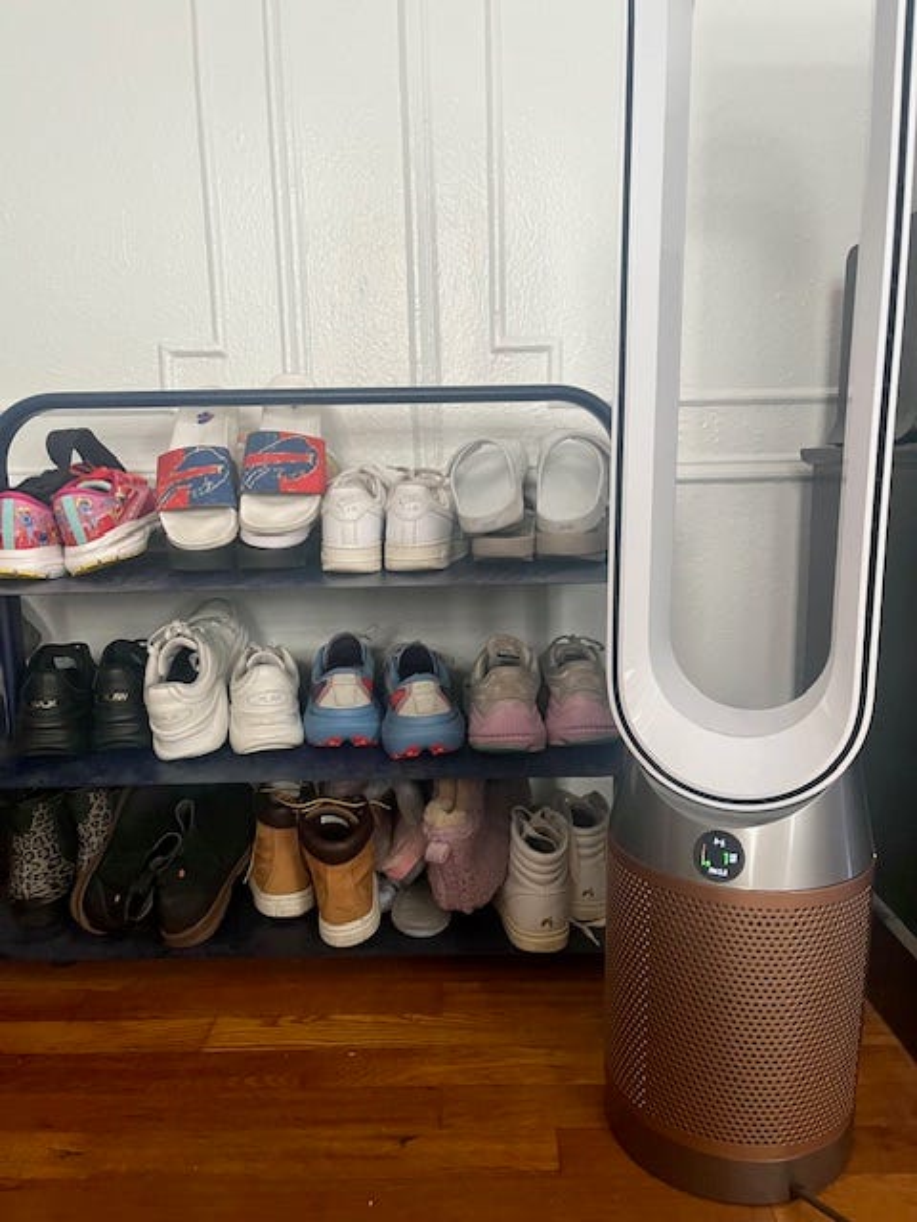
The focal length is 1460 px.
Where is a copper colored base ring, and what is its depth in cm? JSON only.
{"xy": [723, 1169], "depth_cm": 146.1}
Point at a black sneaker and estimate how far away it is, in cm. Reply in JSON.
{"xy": [203, 862], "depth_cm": 185.0}
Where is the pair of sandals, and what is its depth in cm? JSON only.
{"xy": [243, 491], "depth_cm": 176.4}
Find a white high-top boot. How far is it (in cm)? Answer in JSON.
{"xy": [537, 881], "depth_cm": 179.6}
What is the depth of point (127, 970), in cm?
187.5
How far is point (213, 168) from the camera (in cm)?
196.3
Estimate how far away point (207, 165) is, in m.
1.961
